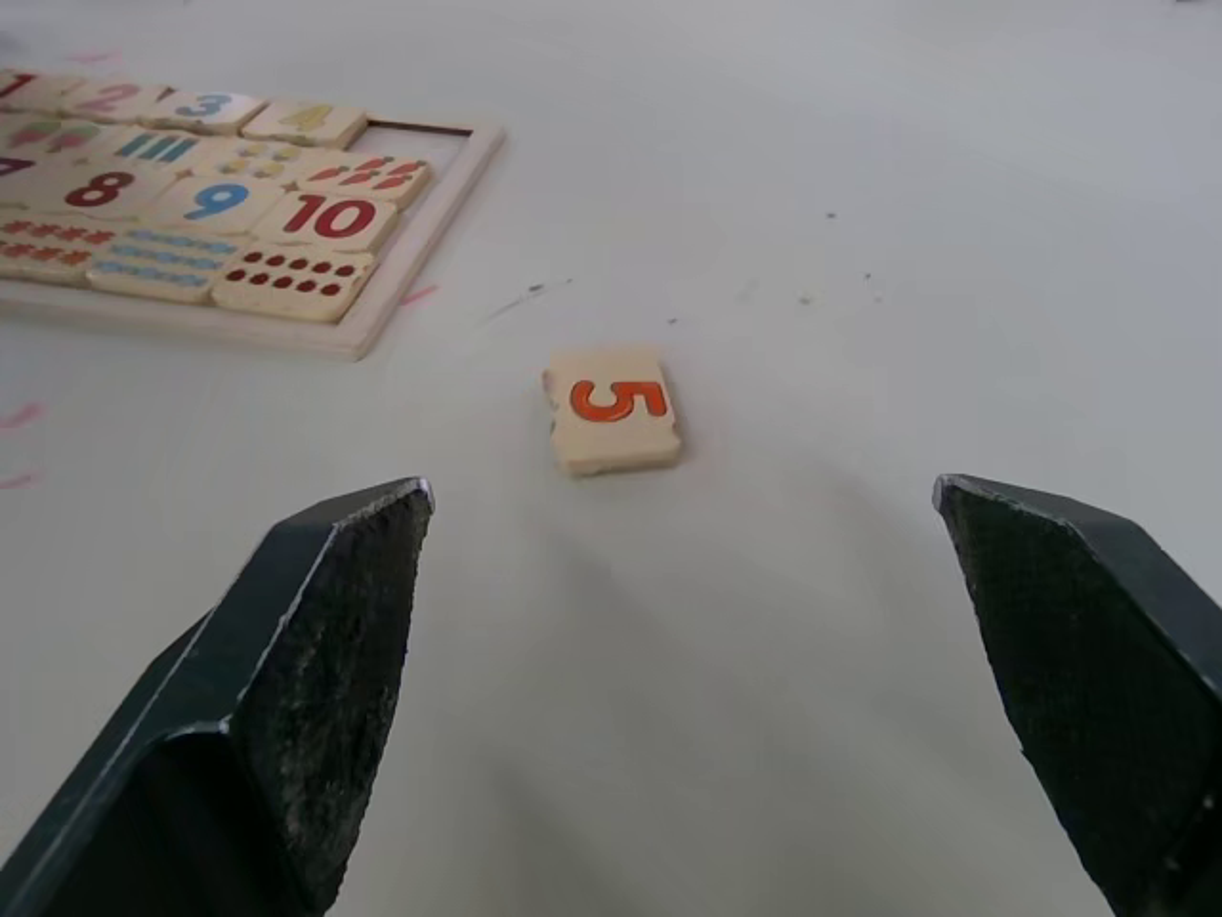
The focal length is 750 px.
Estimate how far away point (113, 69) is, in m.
0.296
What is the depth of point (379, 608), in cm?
8.2
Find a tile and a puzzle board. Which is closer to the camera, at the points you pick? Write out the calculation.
Tile: at (613, 411), depth ≈ 16.3 cm
Puzzle board: at (155, 191), depth ≈ 22.2 cm
Comparison: 16.3 < 22.2
Closer: tile
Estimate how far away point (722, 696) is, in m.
0.122
